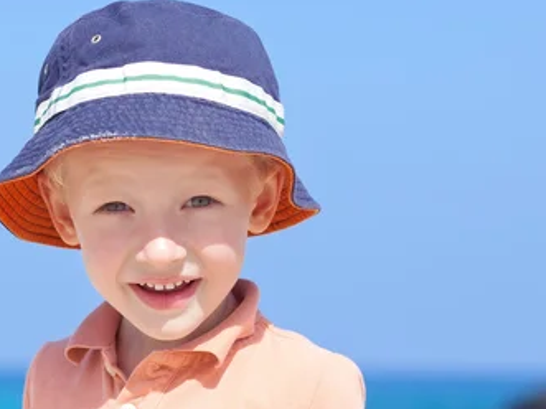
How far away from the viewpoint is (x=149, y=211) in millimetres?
2053

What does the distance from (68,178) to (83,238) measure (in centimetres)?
10

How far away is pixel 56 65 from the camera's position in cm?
218

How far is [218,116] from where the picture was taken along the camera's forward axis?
2033mm

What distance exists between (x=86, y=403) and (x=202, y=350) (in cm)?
24

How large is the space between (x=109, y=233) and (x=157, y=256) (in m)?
0.10

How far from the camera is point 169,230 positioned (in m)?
2.05

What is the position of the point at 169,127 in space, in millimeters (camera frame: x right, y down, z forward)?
(-151, -111, 1984)

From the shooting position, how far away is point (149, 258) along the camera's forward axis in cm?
205

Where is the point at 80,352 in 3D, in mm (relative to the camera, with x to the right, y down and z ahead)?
(-329, 252, 2328)

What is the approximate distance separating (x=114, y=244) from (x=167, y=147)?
0.57 feet

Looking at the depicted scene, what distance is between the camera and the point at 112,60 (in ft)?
6.81

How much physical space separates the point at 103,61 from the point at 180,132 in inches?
7.9

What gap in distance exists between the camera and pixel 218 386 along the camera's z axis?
212cm

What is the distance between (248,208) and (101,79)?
310mm

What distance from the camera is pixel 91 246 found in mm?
2125

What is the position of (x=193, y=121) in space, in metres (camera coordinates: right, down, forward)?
(-0.12, -0.12, 2.01)

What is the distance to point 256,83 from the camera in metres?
2.13
